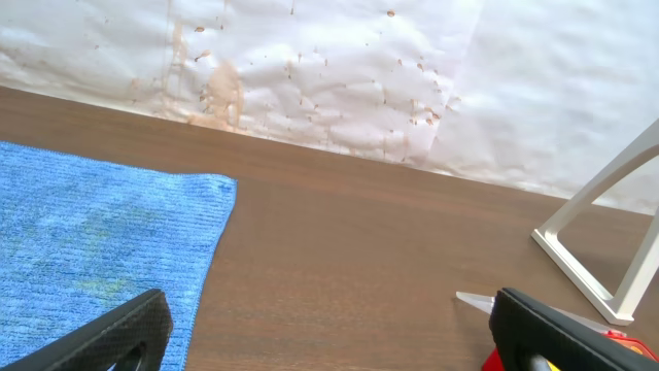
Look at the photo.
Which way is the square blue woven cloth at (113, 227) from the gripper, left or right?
left

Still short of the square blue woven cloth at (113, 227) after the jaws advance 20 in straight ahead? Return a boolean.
false

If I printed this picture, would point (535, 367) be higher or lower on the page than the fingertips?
lower

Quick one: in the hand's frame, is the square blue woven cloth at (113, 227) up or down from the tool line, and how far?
down: 4.5 in

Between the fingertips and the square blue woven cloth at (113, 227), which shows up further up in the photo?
the square blue woven cloth at (113, 227)

